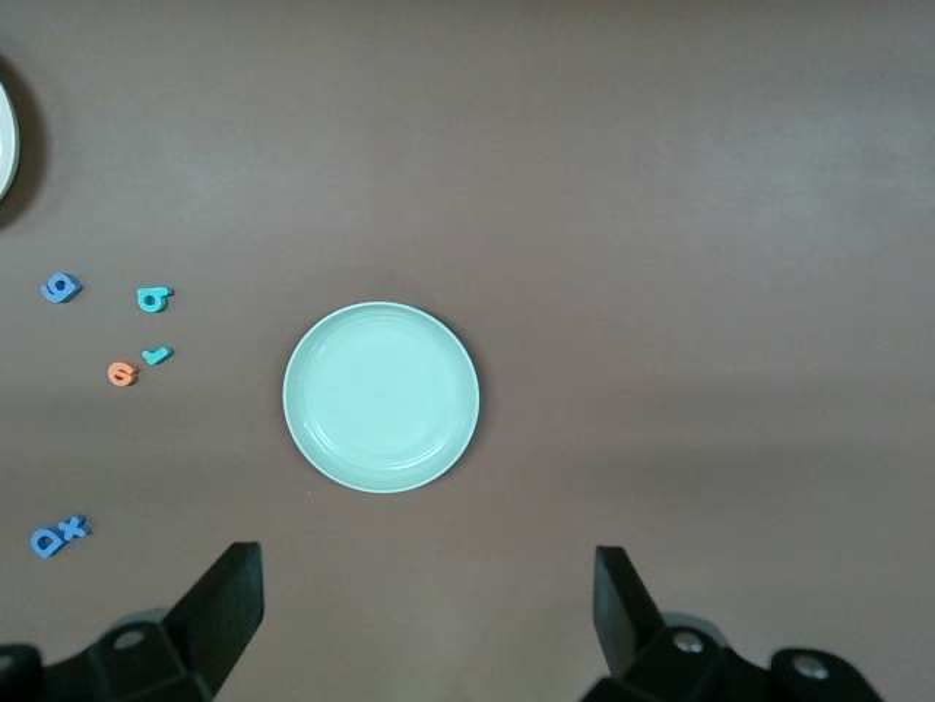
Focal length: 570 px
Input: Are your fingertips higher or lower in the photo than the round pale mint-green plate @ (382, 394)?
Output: The fingertips are lower in the photo.
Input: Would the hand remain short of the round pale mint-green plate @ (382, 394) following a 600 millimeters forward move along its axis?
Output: No
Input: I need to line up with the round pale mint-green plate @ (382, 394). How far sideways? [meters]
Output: Best guess: 0.078 meters to the left.
